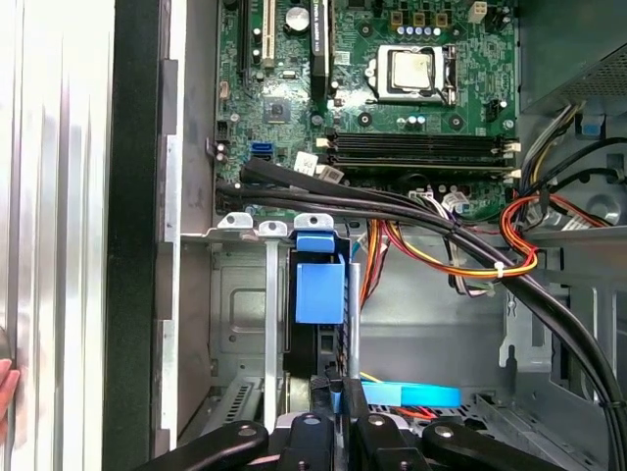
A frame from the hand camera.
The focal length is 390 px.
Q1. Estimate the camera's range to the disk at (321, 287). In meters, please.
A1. ~0.170 meters

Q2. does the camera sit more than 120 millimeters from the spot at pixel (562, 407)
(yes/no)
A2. yes

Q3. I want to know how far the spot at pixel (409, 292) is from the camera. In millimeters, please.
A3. ~330 millimeters

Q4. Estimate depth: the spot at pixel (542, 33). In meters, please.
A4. ~0.298 meters

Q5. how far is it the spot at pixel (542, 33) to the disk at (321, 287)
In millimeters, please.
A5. ~282 millimeters

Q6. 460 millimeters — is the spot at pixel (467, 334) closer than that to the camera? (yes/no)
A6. yes

